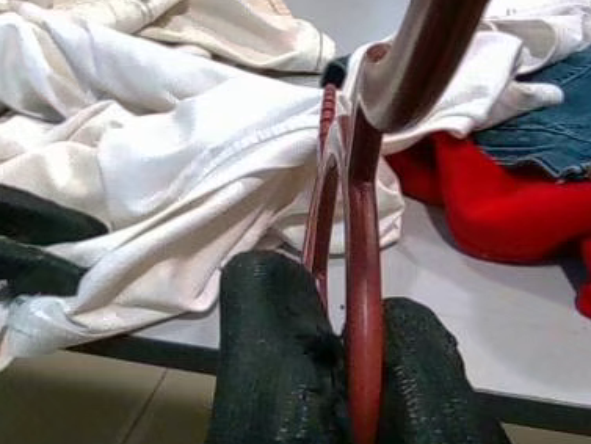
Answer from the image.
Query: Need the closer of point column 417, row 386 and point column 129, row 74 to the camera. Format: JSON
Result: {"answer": "point column 417, row 386"}
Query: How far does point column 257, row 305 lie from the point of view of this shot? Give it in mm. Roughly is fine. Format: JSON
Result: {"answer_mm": 76}
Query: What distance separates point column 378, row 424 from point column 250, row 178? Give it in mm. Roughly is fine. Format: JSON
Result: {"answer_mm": 217}
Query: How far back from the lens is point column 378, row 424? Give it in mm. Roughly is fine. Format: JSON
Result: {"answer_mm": 65}
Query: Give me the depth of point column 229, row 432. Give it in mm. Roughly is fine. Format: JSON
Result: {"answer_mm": 60}
